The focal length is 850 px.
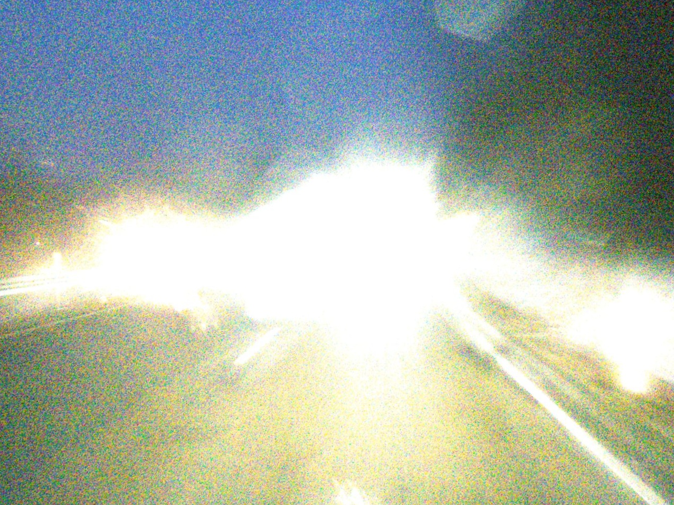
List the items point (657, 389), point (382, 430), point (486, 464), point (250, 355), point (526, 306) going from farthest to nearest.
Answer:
point (526, 306) > point (250, 355) > point (657, 389) > point (382, 430) > point (486, 464)

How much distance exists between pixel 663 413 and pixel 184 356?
6099 mm

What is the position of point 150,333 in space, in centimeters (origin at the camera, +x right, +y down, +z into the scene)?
(-291, 121, 1357)

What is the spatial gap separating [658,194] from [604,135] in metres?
4.23

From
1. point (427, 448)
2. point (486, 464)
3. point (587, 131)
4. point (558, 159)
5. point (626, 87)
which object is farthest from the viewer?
point (558, 159)

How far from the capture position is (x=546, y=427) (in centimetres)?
717

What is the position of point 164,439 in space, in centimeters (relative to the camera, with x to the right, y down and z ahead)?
(-131, 137, 665)

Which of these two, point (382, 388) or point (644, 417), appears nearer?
point (644, 417)

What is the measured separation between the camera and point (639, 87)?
22008mm

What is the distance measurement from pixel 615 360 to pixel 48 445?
5613 mm

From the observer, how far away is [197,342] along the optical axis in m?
12.4

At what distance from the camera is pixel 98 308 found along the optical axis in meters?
17.9

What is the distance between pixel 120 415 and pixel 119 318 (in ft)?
29.1

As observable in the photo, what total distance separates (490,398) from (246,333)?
6.22 m

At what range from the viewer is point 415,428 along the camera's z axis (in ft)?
23.0

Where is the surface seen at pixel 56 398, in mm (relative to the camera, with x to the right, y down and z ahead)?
(-2599, 1295, 8126)

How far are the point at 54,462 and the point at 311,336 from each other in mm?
7656

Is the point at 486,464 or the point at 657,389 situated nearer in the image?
the point at 486,464

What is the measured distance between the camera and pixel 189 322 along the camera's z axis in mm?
15228

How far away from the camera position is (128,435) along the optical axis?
6.68 m

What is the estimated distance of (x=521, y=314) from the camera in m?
16.3

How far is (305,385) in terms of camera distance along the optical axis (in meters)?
9.08

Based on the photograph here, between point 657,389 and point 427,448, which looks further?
point 657,389
